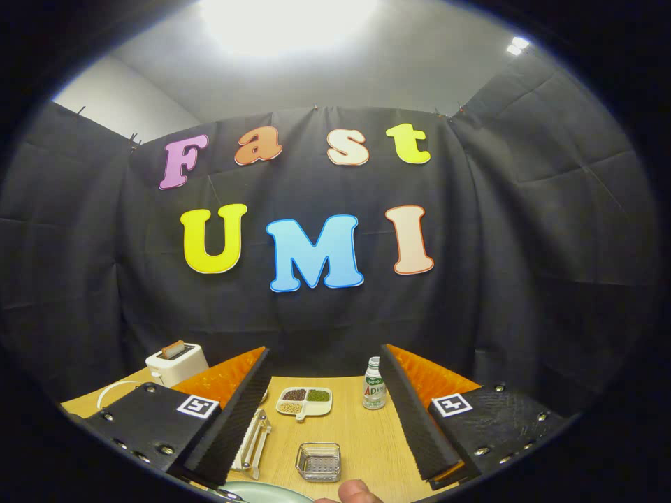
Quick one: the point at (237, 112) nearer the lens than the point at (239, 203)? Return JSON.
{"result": false}

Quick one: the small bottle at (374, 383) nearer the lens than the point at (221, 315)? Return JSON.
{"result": true}

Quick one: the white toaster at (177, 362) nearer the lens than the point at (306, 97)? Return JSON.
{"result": true}

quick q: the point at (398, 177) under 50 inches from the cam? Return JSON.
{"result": true}

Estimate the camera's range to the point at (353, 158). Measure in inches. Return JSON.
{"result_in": 33.1}

